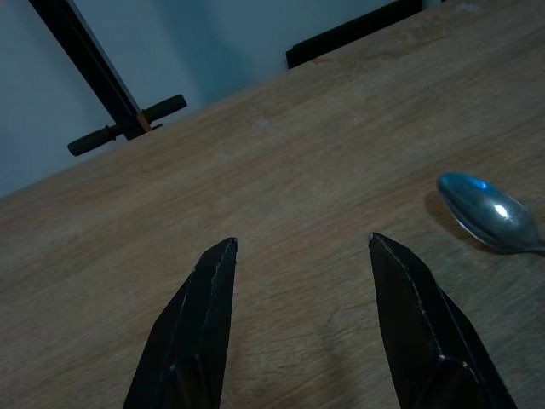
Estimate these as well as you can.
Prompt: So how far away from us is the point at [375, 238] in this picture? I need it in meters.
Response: 0.104 meters

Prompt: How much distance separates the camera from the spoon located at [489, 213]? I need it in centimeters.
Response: 20.9 centimeters

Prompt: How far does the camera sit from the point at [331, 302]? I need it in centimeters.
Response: 21.3 centimeters

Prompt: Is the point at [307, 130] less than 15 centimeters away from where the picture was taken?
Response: no

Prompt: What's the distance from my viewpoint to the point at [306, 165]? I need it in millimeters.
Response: 302 millimeters

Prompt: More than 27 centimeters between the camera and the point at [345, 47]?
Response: yes

